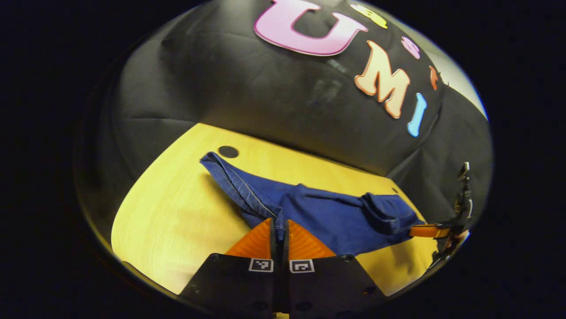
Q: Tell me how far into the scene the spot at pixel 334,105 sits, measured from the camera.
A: Maybe 37.8 centimeters.
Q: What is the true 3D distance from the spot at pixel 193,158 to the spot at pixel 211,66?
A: Somewhere around 27.9 centimeters.
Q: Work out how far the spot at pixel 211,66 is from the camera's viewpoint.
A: Its depth is about 25.7 centimeters.
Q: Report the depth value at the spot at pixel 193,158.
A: 25.4 centimeters.
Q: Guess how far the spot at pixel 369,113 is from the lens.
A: Around 40.4 centimeters.
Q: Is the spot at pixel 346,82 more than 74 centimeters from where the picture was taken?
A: Nope.
